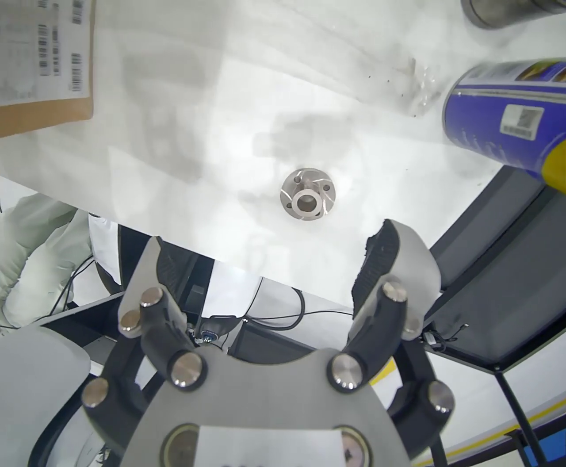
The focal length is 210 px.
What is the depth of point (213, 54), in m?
0.172
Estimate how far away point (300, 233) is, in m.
0.251
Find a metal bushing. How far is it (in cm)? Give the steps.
Pixel: (307, 195)
Edge pixels: (280, 194), (335, 194)
Apparent size = 335 − 280 = 55 px
Physical size ≈ 5.7 cm
Distance from the camera = focal length × physical size / apparent size = 210 × 5.7 / 55 = 21.8 cm
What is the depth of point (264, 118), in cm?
19.2
